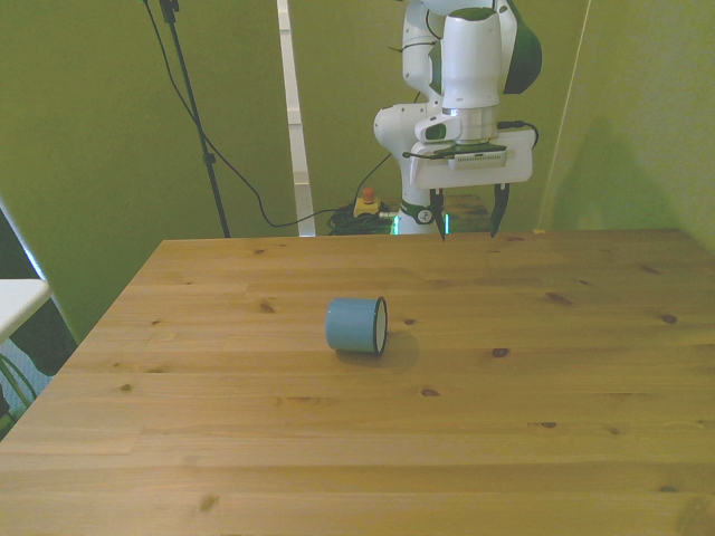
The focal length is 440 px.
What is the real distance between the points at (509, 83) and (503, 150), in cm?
11.4
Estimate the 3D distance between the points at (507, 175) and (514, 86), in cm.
14.7
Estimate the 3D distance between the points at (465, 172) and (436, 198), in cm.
6.3
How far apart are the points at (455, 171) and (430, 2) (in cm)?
35.6
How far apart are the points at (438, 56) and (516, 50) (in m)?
0.12
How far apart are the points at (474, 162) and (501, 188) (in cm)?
6.7
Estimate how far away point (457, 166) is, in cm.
70.8
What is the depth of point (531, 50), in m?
0.68
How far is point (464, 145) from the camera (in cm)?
68.3
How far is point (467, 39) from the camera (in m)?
0.61
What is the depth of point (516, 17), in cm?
73.4
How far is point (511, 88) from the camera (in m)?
0.72
